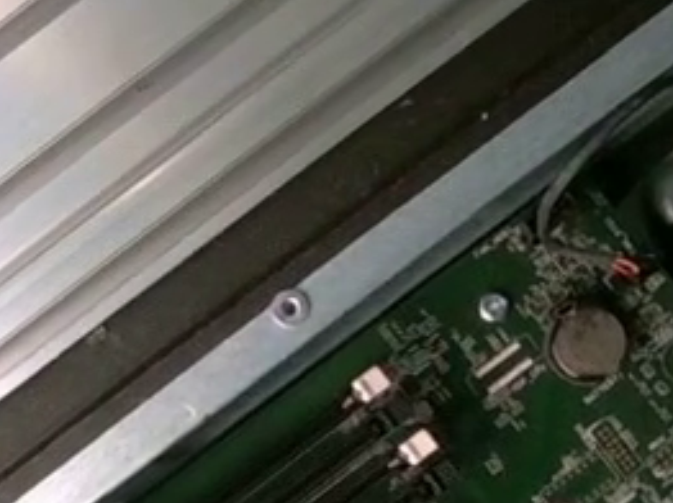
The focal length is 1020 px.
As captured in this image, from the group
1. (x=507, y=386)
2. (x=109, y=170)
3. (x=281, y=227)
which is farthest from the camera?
(x=109, y=170)

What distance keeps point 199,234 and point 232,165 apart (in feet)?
0.075

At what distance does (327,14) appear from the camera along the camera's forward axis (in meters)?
0.309

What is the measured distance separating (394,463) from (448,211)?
149mm

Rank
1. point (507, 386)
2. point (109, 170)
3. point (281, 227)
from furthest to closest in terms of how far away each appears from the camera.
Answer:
point (109, 170) > point (507, 386) > point (281, 227)

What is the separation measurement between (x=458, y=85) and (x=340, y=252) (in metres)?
0.027

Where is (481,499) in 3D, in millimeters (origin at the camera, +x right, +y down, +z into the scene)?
(40, 68, 274)

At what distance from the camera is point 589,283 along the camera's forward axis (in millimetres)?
281

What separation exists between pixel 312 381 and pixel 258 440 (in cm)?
2.2

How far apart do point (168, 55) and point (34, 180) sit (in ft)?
0.178

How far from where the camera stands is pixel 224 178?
30.5 cm

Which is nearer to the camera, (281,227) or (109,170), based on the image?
(281,227)

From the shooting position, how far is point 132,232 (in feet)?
1.001

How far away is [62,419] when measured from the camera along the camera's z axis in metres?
0.134

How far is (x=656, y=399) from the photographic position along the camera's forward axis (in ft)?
0.902

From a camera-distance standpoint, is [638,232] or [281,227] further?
[638,232]

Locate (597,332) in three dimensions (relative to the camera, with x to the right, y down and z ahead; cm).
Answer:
(7.1, 2.2, 27.3)

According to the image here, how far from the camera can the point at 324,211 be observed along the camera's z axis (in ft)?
0.445

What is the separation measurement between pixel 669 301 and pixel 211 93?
5.73 inches

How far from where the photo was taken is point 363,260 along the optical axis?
136 millimetres

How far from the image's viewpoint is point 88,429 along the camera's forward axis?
134 mm

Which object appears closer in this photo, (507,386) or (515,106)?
(515,106)

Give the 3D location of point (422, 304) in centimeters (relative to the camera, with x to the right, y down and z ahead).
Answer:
(2.4, 1.5, 28.3)
